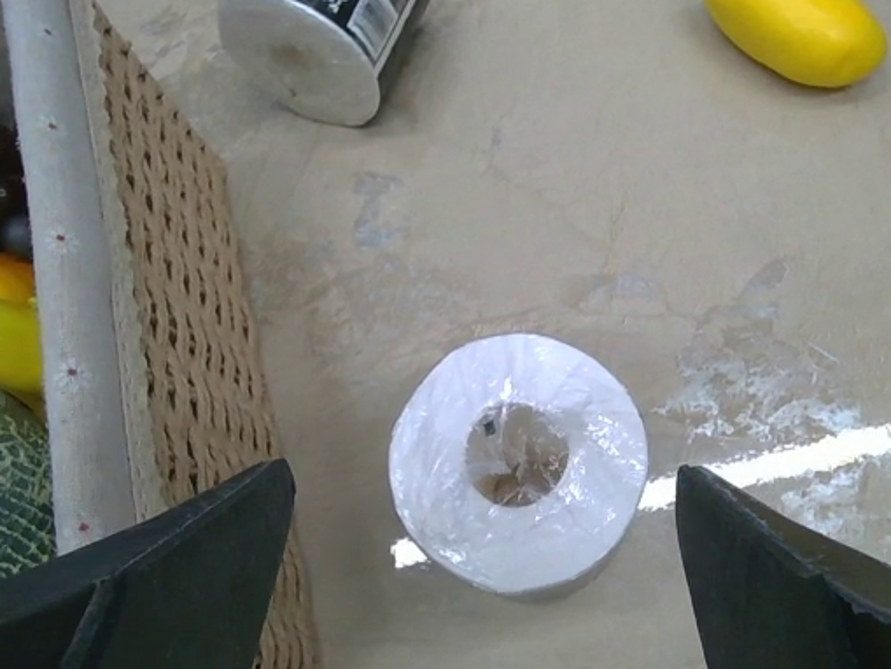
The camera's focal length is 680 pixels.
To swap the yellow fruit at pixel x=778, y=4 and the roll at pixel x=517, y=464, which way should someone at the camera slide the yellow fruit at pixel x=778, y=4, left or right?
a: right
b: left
b
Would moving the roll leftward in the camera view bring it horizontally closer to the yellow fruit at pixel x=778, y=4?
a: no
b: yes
a
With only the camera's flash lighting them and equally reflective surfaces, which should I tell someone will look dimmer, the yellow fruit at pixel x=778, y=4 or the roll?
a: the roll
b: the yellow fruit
b
